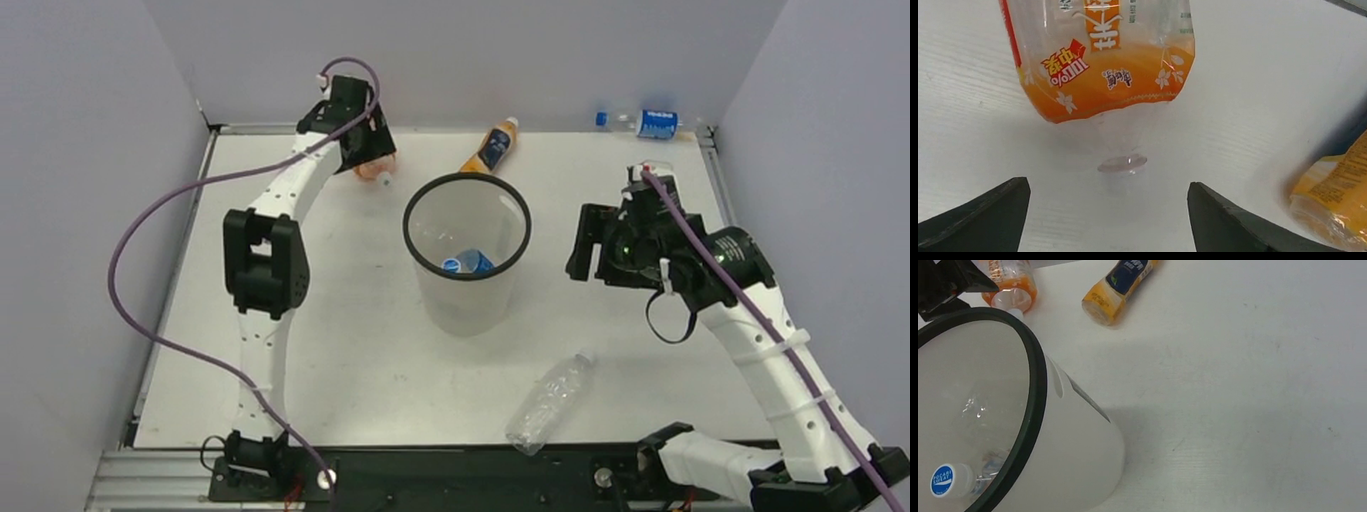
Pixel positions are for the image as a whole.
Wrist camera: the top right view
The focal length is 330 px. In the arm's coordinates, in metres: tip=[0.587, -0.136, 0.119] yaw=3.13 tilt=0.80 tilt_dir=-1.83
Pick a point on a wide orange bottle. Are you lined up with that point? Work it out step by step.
Wide orange bottle: at (1095, 27)
Spot straight below the gripper: (1081, 157)
Offset right in the picture ≈ -0.003 m
Offset up in the picture ≈ 0.074 m
Picture right, in the arm's axes = (cos(yaw), sin(yaw)) = (cos(3.13), sin(3.13)) = (-1.000, 0.012)
Picture up, in the arm's axes = (-sin(yaw), cos(yaw)) = (-0.012, -1.000)
Move = offset right × picture right + offset up × picture up = -0.003 × (-1.000, 0.012) + 0.074 × (-0.012, -1.000) = (0.002, -0.074) m
Goal = tip + move = (0.587, -0.136) + (0.002, -0.074) = (0.589, -0.210) m
Distance to move = √(0.002² + (-0.074)²) = 0.074 m
Lined up (within 0.02 m)? 0.074 ≥ 0.02, so no
